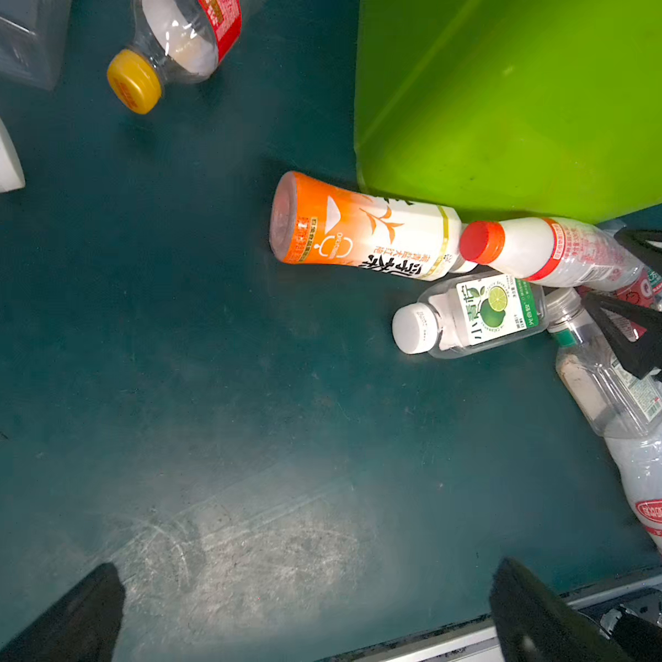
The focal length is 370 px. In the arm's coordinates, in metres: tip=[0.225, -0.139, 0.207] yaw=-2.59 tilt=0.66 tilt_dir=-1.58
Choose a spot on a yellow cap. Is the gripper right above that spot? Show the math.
Yellow cap: at (131, 74)
Spot straight below the gripper: (202, 455)
Gap right in the picture ≈ -0.052 m
Gap up in the picture ≈ 0.225 m
Picture right, in the arm's axes = (cos(yaw), sin(yaw)) = (cos(-2.59), sin(-2.59)) = (-0.852, -0.524)
Picture up, in the arm's axes = (-sin(yaw), cos(yaw)) = (0.524, -0.852)
Move = gap right · picture right + gap up · picture up = -0.052 · (-0.852, -0.524) + 0.225 · (0.524, -0.852) = (0.162, -0.164) m
New position = tip + move = (0.225, -0.139) + (0.162, -0.164) = (0.387, -0.303) m
Length of the move = √(0.162² + (-0.164)²) = 0.231 m
Lined up (within 0.02 m)? 0.231 ≥ 0.02, so no
